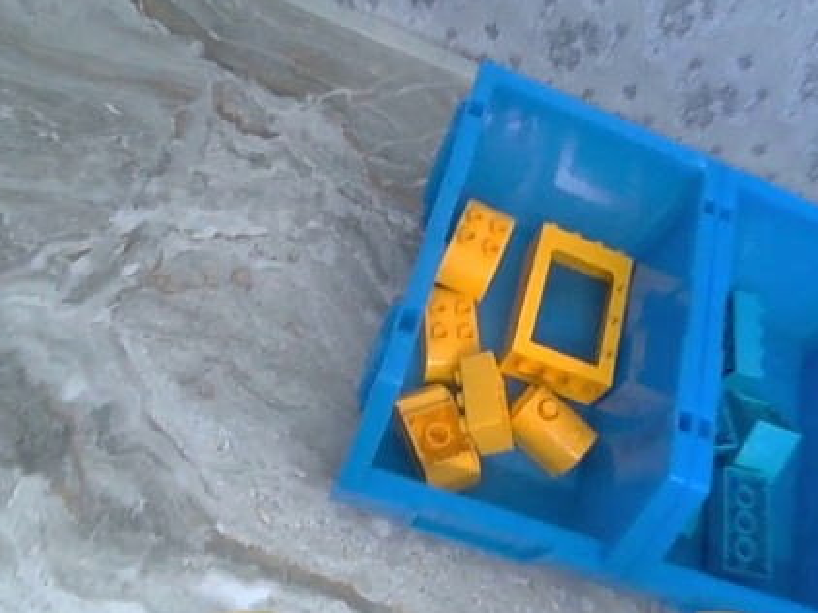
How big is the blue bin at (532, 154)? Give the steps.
Physical span: about 24.7 cm
Opposite edges: (495, 551), (637, 129)
Span in the image = sqrt((637 - 495)^2 + (551 - 129)^2) = 445 px
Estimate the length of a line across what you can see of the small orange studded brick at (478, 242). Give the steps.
Physical span: about 5.5 cm
Opposite edges: (458, 290), (493, 210)
Span in the image = sqrt((493 - 458)^2 + (290 - 210)^2) = 87 px
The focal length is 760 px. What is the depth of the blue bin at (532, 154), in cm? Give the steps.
Distance = focal length * physical span / span in the image = 760 * 24.7 / 445 = 42.2 cm
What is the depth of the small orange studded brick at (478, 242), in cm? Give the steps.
Distance = focal length * physical span / span in the image = 760 * 5.5 / 87 = 48.0 cm
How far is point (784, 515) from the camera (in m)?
0.491
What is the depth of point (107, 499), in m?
0.380
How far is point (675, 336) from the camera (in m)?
0.398
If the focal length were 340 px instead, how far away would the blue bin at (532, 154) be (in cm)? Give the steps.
Distance = focal length * physical span / span in the image = 340 * 24.7 / 445 = 18.9 cm
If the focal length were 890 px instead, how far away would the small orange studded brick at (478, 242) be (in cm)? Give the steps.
Distance = focal length * physical span / span in the image = 890 * 5.5 / 87 = 56.3 cm
